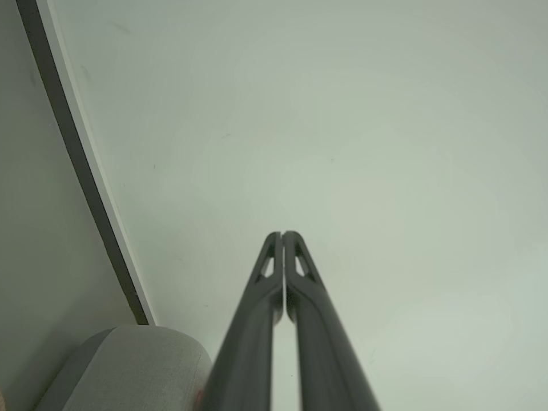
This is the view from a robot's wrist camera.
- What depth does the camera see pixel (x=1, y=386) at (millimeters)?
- 456mm.
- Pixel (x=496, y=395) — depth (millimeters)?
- 1112mm.
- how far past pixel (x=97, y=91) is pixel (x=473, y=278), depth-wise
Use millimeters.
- 205mm.
